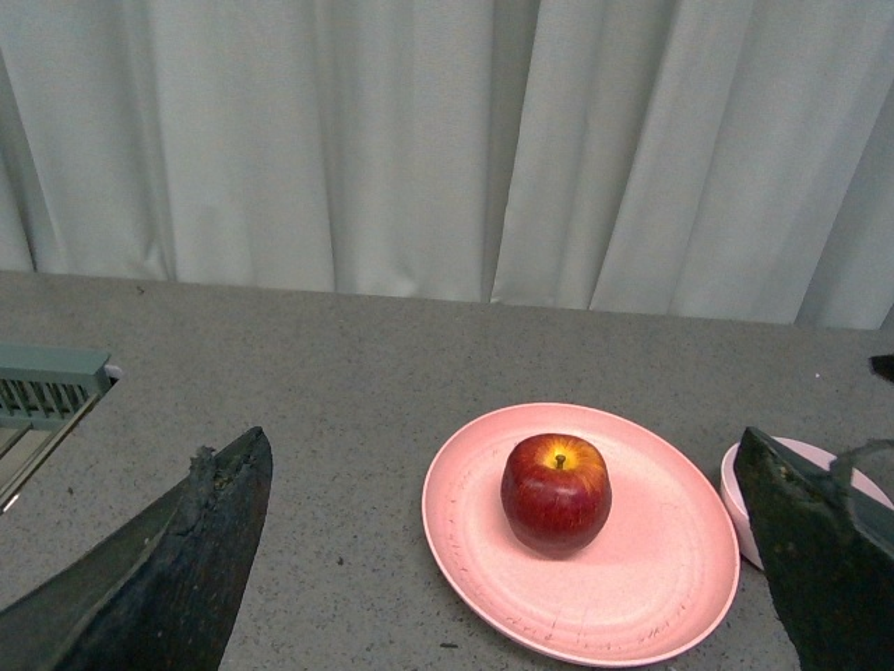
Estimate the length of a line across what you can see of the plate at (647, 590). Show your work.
Actual span ~ 22.0 cm
Edges: (428, 474), (732, 595)
Apparent span = sqrt((732 - 428)**2 + (595 - 474)**2) = 327 px
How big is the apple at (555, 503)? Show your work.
Actual span ~ 8.4 cm
Edges: (555, 434), (555, 557)
Apparent span = 557 - 434 = 123 px
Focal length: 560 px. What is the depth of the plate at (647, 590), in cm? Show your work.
Distance from the camera = focal length * actual span / apparent span = 560 * 22.0 / 327 = 37.7 cm
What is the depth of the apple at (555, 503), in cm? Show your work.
Distance from the camera = focal length * actual span / apparent span = 560 * 8.4 / 123 = 38.2 cm
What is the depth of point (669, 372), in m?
0.61
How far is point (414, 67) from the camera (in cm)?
56.8
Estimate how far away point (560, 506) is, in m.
0.36
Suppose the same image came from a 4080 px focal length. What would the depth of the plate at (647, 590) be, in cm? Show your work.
Distance from the camera = focal length * actual span / apparent span = 4080 * 22.0 / 327 = 274.5 cm
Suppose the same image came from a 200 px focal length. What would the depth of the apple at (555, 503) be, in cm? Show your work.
Distance from the camera = focal length * actual span / apparent span = 200 * 8.4 / 123 = 13.7 cm
